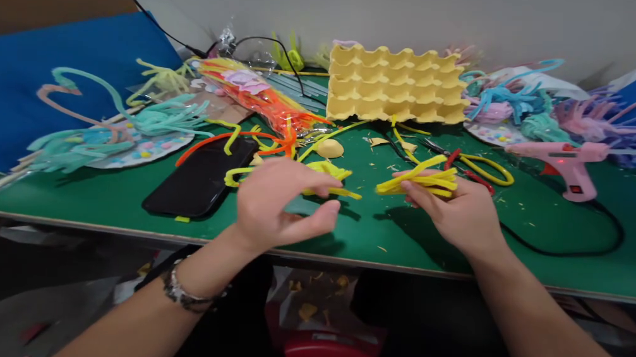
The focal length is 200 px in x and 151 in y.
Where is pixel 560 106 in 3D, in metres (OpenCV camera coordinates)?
(0.466, -0.184, 0.332)

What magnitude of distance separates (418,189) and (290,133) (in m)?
0.210

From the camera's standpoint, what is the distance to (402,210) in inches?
9.94

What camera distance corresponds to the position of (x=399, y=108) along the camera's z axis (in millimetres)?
352

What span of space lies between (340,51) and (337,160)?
0.304 meters

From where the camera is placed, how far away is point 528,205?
10.24 inches

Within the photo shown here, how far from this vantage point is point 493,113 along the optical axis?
1.086 ft

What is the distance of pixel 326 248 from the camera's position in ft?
0.743

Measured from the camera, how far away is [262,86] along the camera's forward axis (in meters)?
0.345

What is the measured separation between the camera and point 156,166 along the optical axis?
30.1cm

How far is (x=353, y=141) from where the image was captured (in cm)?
33.9

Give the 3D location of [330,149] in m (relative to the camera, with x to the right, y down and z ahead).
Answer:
(0.021, -0.062, 0.312)

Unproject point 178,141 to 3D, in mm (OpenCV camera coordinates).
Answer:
(-217, -79, 329)

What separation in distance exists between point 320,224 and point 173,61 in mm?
572

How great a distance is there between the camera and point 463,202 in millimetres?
165

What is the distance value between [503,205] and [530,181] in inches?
4.06

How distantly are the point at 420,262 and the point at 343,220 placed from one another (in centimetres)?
9.9
